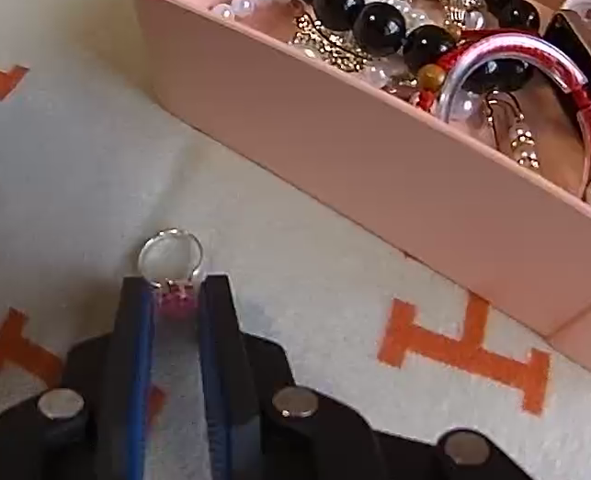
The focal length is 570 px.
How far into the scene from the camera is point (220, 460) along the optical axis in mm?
80

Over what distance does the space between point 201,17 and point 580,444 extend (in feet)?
0.450

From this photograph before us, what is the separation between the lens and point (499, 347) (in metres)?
0.133

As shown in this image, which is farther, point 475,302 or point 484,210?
point 475,302

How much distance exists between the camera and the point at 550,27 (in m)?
0.160

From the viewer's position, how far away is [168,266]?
0.135m

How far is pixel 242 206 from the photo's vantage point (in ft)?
0.479

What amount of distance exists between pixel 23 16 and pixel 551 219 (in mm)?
183

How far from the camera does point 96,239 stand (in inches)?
5.44

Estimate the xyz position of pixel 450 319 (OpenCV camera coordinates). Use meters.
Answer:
(0.039, 0.020, 0.135)

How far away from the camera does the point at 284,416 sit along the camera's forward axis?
83 mm

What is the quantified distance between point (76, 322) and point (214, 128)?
63mm

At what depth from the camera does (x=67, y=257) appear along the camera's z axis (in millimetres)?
135

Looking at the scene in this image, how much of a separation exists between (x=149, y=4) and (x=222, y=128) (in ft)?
0.130

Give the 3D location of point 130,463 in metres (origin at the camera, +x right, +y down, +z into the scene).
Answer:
(-0.022, 0.033, 0.075)

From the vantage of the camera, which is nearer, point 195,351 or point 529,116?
point 195,351

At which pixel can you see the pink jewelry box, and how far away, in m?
(356,149), 0.122 m

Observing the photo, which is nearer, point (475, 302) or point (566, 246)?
point (566, 246)
